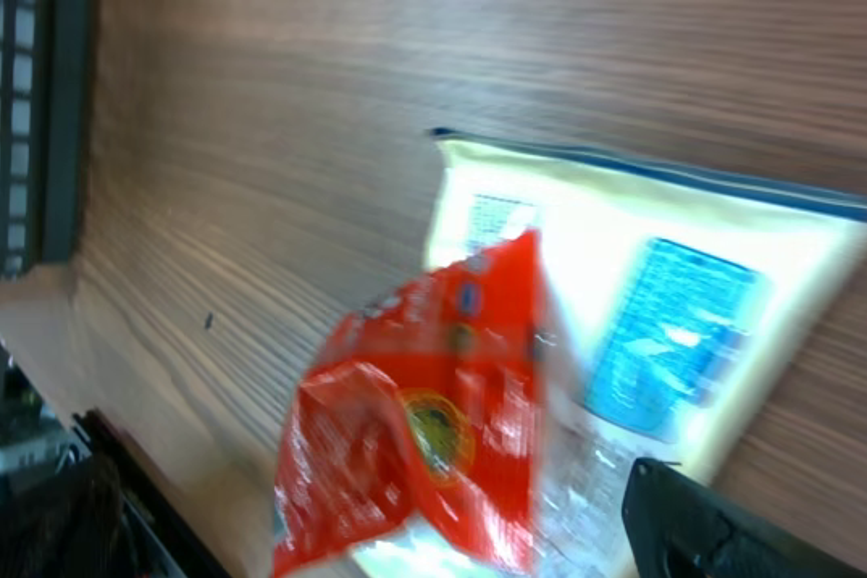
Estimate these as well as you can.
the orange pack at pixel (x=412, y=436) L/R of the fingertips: right
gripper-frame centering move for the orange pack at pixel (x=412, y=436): 0.01 m to the right / 0.05 m down
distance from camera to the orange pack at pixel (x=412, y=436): 0.17 m
